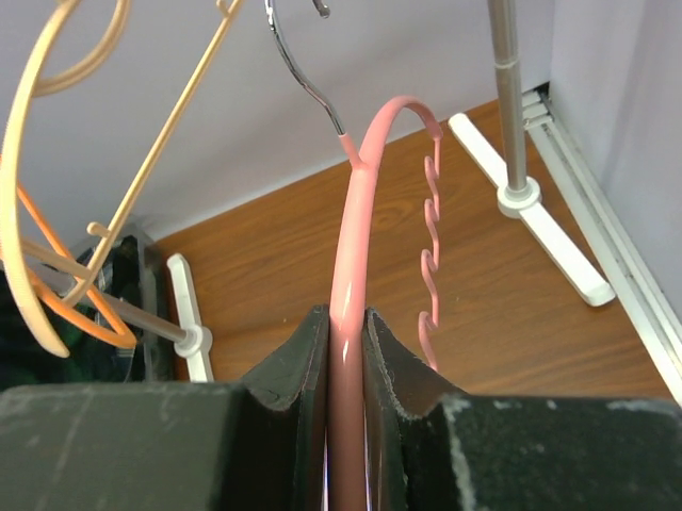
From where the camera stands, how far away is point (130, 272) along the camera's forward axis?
0.717 metres

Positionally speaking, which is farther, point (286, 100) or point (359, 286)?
point (286, 100)

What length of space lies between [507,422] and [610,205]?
670 mm

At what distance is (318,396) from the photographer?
87 millimetres

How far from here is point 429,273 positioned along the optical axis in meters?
0.614

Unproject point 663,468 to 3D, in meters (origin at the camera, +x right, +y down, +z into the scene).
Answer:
(0.023, 0.015, 0.030)

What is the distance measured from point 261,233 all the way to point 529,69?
532mm

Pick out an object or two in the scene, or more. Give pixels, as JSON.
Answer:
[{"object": "pink hanger", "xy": [352, 245]}]

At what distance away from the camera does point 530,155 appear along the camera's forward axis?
0.648 meters

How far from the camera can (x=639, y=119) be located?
0.462 meters

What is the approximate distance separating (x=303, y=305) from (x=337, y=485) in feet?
1.880

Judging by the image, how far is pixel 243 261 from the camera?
758mm

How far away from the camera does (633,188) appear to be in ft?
1.705

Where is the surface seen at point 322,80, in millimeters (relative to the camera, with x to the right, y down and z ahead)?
(-42, -279, 640)

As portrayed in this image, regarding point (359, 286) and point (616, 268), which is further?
point (616, 268)

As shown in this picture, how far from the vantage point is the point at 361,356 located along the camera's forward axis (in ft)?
0.398

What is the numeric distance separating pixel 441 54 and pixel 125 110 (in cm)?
48.7
